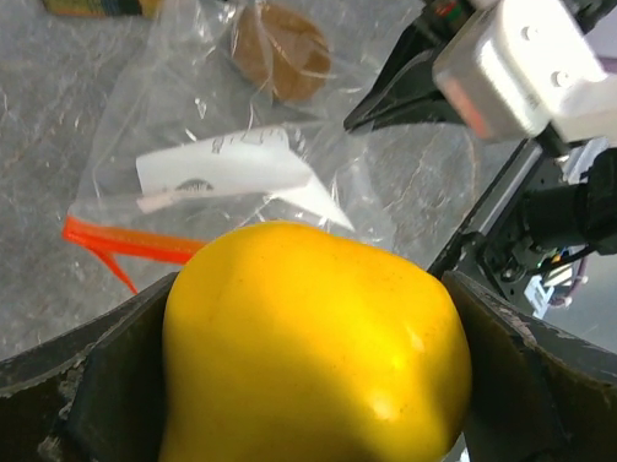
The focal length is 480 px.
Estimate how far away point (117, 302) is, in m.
0.268
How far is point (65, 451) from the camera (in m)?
0.075
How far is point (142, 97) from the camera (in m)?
0.295
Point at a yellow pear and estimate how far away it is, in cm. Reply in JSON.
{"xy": [318, 370], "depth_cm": 8.9}
